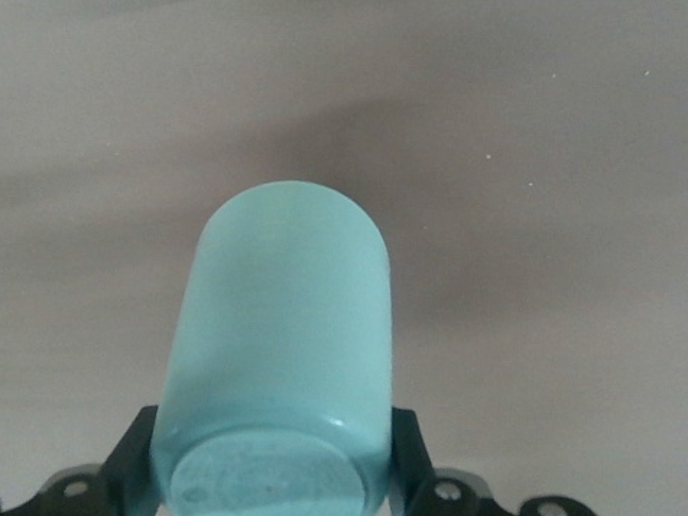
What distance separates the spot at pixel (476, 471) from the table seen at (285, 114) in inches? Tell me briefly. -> roughly 13.4 in
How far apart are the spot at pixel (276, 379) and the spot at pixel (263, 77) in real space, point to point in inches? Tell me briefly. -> Roughly 8.6 in in a straight line.
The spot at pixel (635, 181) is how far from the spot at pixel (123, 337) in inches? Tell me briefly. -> That's roughly 13.9 in.
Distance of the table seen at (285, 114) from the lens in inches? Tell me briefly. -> Approximately 12.2 in.
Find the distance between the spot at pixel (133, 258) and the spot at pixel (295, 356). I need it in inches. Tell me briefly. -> About 10.5 in, straight-line.
